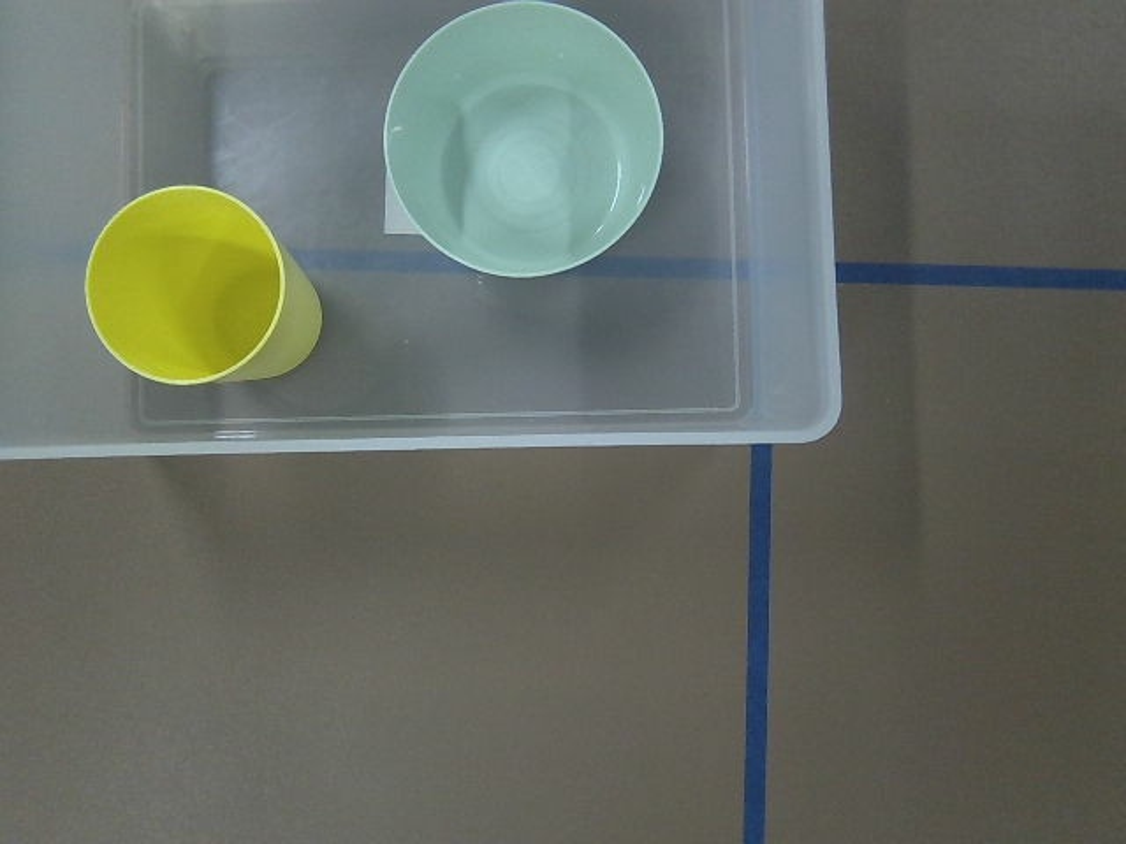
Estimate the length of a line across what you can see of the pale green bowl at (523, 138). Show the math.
Physical size ≈ 12.0 cm
Edge pixels: (387, 105), (659, 173)
Size in pixels = √((659 - 387)² + (173 - 105)²) = 280 px
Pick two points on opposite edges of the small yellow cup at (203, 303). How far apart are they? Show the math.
Physical size ≈ 8.4 cm
Edge pixels: (195, 186), (210, 383)
Size in pixels = √((210 - 195)² + (383 - 186)²) = 198 px
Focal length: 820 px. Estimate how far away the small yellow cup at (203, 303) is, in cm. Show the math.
Distance = focal length · physical size / size in pixels = 820 · 8.4 / 198 = 34.8 cm
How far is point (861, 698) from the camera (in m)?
0.38
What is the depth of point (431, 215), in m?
0.37
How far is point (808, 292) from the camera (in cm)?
30.9
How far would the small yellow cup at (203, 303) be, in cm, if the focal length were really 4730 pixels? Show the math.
Distance = focal length · physical size / size in pixels = 4730 · 8.4 / 198 = 200.7 cm
